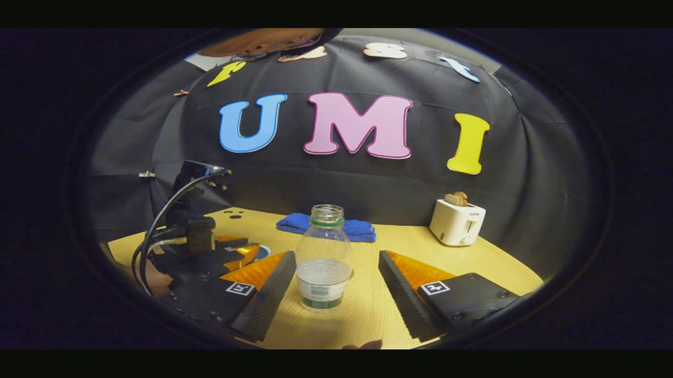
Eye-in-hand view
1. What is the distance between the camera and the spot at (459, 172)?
593 mm.
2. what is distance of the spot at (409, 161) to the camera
617 mm.
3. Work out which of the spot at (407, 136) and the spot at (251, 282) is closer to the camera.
The spot at (251, 282).
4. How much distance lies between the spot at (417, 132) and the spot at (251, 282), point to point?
725 mm.
